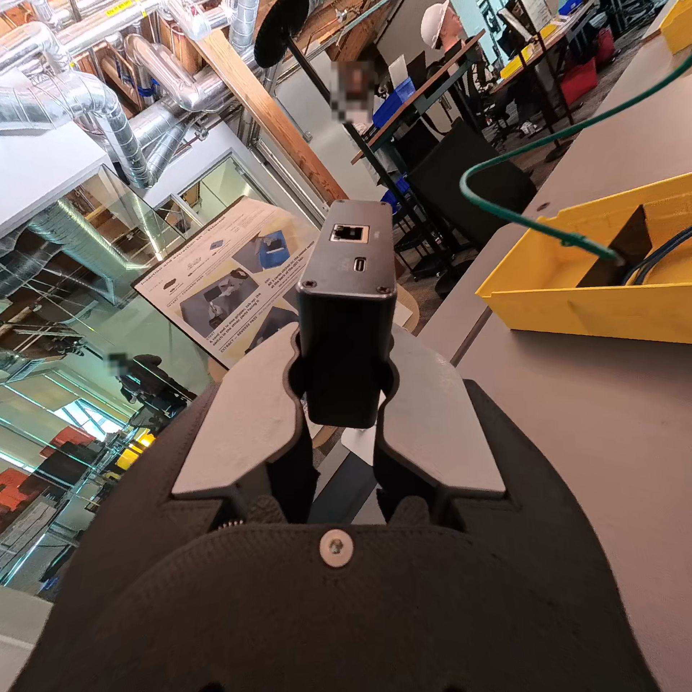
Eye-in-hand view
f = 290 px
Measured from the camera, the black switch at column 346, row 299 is 8 centimetres away.
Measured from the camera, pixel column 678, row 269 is 40 centimetres away.
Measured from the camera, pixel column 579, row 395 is 37 centimetres away.
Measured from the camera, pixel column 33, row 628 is 218 centimetres away.
